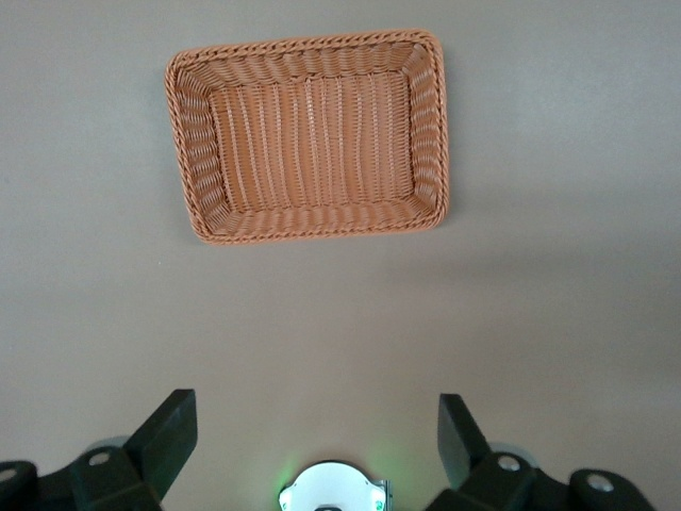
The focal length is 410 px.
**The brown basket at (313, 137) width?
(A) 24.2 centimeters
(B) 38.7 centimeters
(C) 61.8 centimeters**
A

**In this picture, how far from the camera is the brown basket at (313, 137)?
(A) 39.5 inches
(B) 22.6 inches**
B

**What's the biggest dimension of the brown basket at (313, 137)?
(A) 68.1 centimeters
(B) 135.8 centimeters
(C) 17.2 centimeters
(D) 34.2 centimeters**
D

